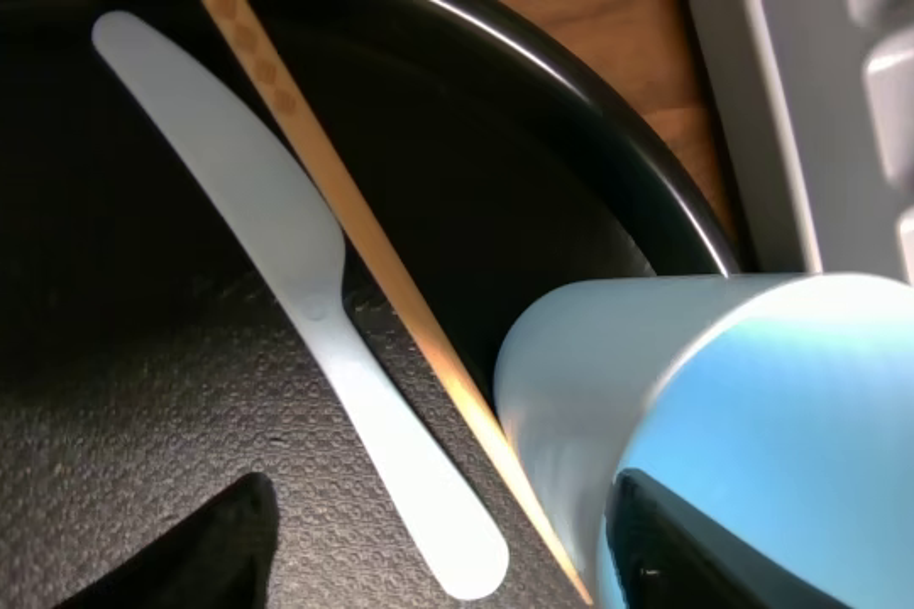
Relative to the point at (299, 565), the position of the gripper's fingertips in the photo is higher.
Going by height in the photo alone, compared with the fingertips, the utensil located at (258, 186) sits higher.
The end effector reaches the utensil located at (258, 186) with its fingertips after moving 43 mm to the left, 41 mm up and 56 mm forward.
